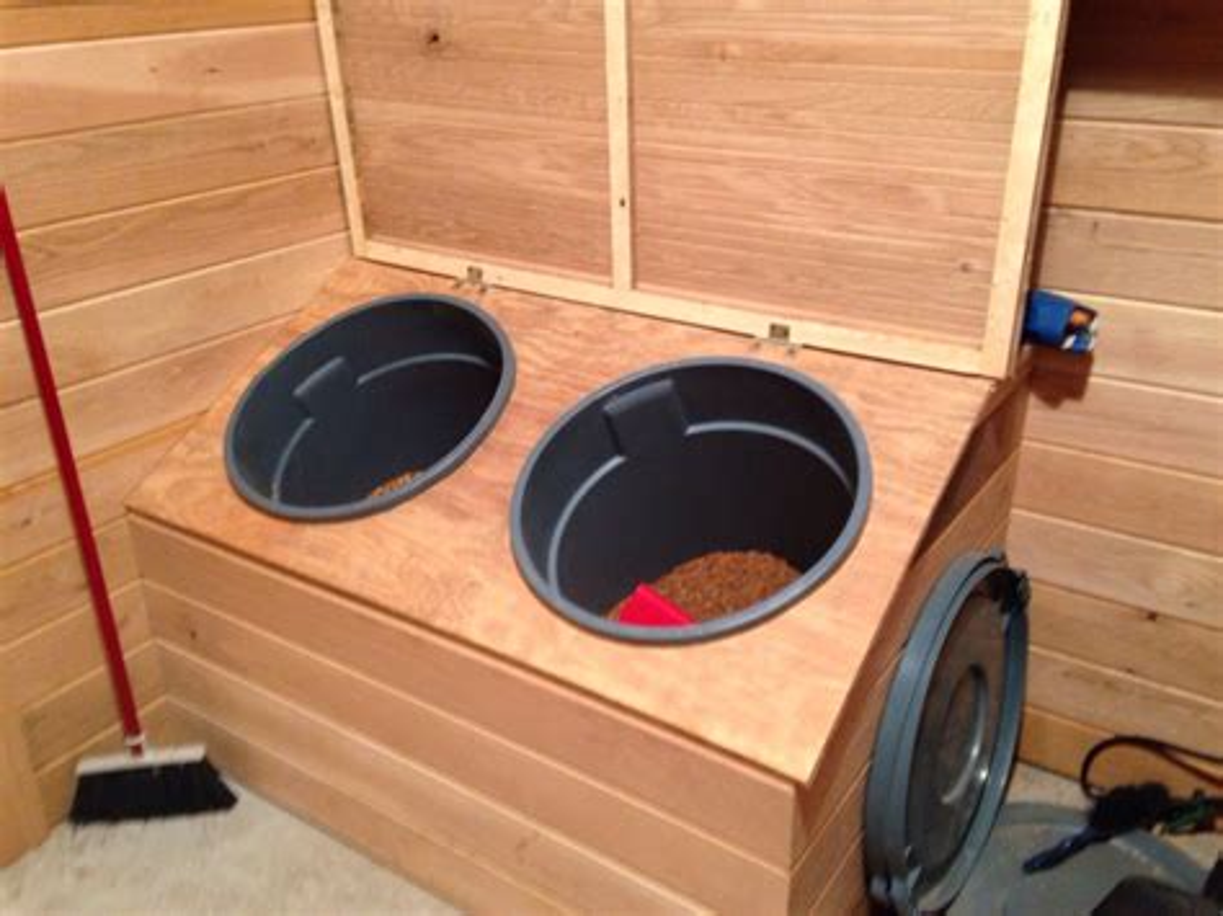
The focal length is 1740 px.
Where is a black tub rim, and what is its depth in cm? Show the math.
Location: (752, 610)
Endpoints: (522, 574), (870, 463)
Apparent span = sqrt((870 - 522)**2 + (574 - 463)**2) = 365 px
Actual span ~ 51.9 cm
Depth = focal length * actual span / apparent span = 1740 * 51.9 / 365 = 247.4 cm
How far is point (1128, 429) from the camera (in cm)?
282.1
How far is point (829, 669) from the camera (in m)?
2.372
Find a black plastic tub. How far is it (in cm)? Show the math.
Location: (690, 488)
Endpoints: (512, 535), (865, 442)
Apparent span = sqrt((865 - 512)**2 + (535 - 442)**2) = 365 px
Actual span ~ 60.1 cm
Depth = focal length * actual span / apparent span = 1740 * 60.1 / 365 = 286.5 cm
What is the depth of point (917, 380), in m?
2.706
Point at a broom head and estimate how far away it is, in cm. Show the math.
Location: (148, 785)
Endpoints: (73, 798), (223, 780)
Apparent span = sqrt((223 - 73)**2 + (798 - 780)**2) = 151 px
Actual span ~ 26.0 cm
Depth = focal length * actual span / apparent span = 1740 * 26.0 / 151 = 299.6 cm
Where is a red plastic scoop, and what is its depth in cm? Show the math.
Location: (651, 610)
Endpoints: (625, 605), (692, 620)
Apparent span = sqrt((692 - 625)**2 + (620 - 605)**2) = 69 px
Actual span ~ 11.3 cm
Depth = focal length * actual span / apparent span = 1740 * 11.3 / 69 = 285.0 cm
